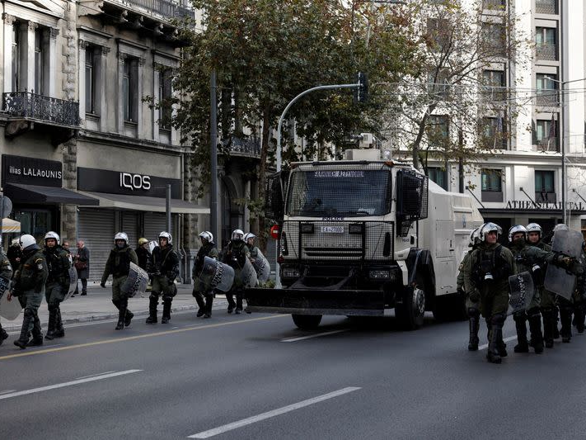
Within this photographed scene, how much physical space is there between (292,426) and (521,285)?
553 cm

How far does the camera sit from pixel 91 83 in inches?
1362

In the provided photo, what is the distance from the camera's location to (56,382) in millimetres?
10644

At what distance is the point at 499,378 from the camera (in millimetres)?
10888

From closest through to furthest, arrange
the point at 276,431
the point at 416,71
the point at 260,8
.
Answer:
the point at 276,431 < the point at 260,8 < the point at 416,71

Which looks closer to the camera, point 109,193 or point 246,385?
point 246,385

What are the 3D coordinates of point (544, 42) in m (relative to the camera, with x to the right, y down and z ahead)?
(14.89, -10.49, 59.28)

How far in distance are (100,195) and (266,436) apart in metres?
26.9

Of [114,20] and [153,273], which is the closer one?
[153,273]

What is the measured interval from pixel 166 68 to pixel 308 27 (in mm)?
7540

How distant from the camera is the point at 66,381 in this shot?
10.7 meters

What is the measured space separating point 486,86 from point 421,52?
4.82m

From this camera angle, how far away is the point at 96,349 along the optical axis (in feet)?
46.4

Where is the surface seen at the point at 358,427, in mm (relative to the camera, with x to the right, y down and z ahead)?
(528, 1658, 8029)

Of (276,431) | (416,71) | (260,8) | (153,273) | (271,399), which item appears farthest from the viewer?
(416,71)

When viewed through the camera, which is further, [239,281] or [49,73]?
[49,73]

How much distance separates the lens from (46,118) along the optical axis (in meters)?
30.8

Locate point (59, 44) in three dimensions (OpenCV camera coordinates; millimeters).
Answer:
(-7572, -5673, 32566)

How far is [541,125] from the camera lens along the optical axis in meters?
59.5

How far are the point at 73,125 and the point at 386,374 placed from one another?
22.4 metres

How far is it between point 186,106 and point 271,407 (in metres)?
25.8

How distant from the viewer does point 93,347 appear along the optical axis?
566 inches

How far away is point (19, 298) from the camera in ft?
47.7
